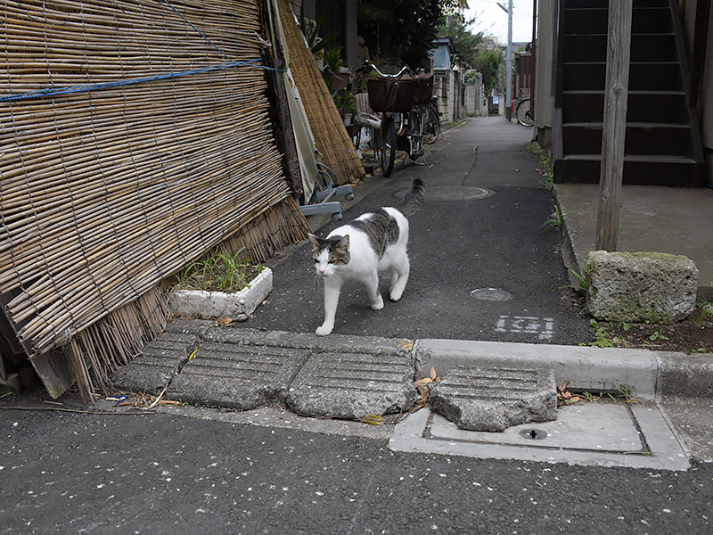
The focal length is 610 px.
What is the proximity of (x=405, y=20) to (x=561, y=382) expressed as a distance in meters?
13.6

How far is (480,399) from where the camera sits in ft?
9.78

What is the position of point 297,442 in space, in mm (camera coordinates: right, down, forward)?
(-275, 809, 2812)

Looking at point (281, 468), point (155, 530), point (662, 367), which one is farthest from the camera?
point (662, 367)

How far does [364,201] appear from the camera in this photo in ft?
24.4

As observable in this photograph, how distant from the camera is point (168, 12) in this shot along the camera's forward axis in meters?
4.10

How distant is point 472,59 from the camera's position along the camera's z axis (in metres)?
40.6

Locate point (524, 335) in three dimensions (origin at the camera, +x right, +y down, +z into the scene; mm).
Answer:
(982, 399, 3598)

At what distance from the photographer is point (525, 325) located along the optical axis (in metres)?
3.73

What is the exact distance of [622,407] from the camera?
307 centimetres

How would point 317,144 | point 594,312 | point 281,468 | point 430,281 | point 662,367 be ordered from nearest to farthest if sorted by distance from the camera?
point 281,468, point 662,367, point 594,312, point 430,281, point 317,144

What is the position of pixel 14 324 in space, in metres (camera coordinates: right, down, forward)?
(-1.60, 0.26, 2.80)

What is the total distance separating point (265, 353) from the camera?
354 centimetres

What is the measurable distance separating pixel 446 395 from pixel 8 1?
2.84 m

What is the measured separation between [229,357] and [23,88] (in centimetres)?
175

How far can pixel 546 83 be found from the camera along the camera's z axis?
443 inches

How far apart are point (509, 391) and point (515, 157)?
28.0 ft

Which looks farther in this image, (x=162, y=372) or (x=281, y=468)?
(x=162, y=372)

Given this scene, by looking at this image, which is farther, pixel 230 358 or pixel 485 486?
pixel 230 358

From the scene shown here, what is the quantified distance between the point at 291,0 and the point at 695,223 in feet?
20.1

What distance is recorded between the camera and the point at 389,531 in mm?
2187

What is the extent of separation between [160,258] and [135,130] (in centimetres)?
79

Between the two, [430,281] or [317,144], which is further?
[317,144]
